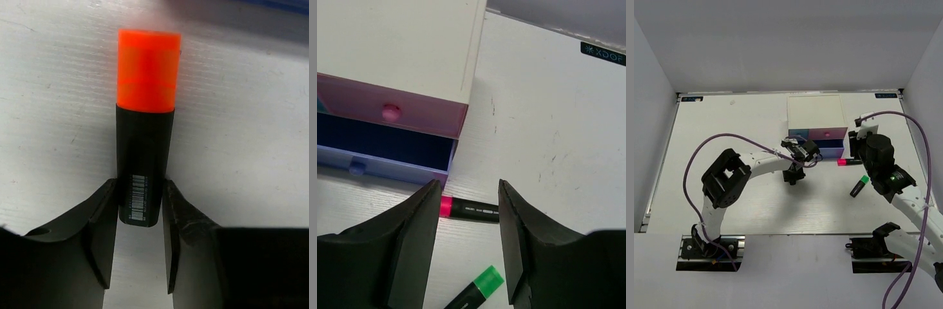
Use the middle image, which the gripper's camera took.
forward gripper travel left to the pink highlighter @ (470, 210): 81 mm
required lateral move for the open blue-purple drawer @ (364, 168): Left
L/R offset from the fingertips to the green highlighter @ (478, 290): Right by 5 mm
